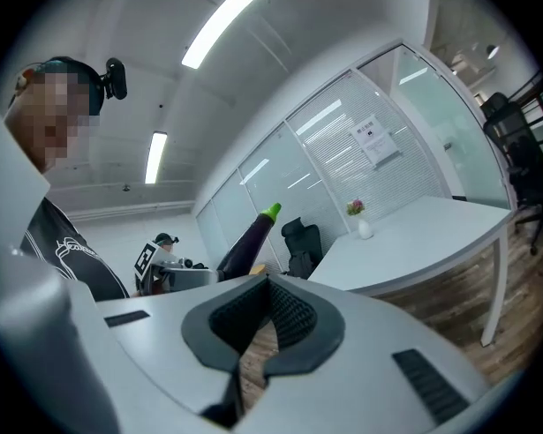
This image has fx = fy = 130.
Is the distance from the camera to pixel x=351, y=152 smaller than the distance from the camera to pixel x=192, y=115? Answer yes or no. -> yes
I need the actual distance from pixel x=377, y=186 to pixel x=351, y=152, not the on-screen one. I need it in meters. Answer in a sentence. -> It comes to 0.45 m.
Which object has the greater depth, pixel x=377, y=186 or pixel x=208, y=267? Answer in a sentence. -> My answer is pixel x=208, y=267.
How far away does pixel x=230, y=132 sit from the point where this was shot? I need it in meters. Tell me briefly. -> Maybe 2.23 m.
From the camera, how far is pixel x=282, y=115? I need it in meters. Tell me briefly. -> Maybe 1.58 m.
Compute the depth of pixel x=243, y=130 in camera coordinates. I need it in meters. Tell me briefly. -> 2.03 m or so.
